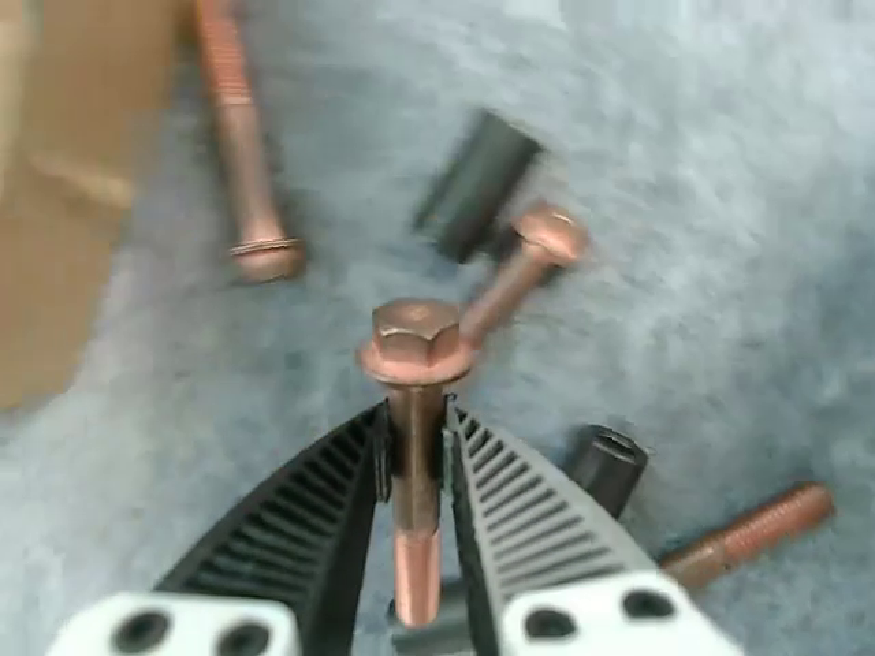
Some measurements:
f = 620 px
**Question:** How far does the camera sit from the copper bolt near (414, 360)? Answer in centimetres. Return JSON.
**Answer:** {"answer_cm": 10.8}

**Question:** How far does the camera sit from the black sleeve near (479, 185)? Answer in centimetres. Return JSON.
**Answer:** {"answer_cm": 14.6}

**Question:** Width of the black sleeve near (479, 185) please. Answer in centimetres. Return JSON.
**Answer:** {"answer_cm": 1.7}

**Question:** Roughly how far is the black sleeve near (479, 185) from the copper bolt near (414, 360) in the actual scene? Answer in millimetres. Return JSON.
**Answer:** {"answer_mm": 57}

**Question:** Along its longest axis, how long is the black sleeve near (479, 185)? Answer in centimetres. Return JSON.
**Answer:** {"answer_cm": 3.3}

